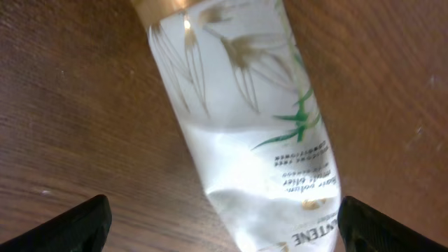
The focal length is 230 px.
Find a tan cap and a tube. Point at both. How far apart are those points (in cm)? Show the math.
Tan cap: pixel (155, 10), depth ~ 10.4 cm
Tube: pixel (227, 57), depth ~ 10.7 cm
Difference across the image ~ 3.9 cm
Depth difference = 10.7 - 10.4 = 0.3 cm
Distance = sqrt(difference across the image**2 + depth difference**2) = sqrt(3.9**2 + 0.3**2) = 3.9 cm
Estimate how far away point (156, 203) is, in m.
0.132
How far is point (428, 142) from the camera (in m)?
0.176
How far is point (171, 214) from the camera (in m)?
0.136
